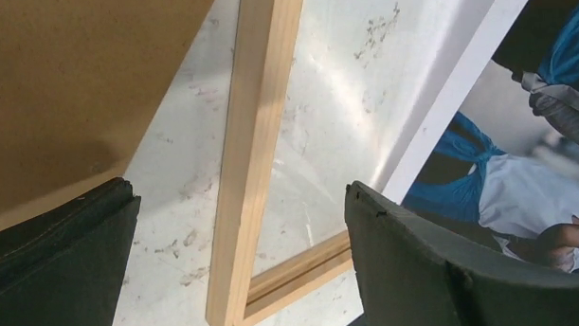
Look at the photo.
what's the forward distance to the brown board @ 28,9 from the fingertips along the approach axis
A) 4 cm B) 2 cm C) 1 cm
B

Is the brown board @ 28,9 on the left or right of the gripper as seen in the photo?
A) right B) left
B

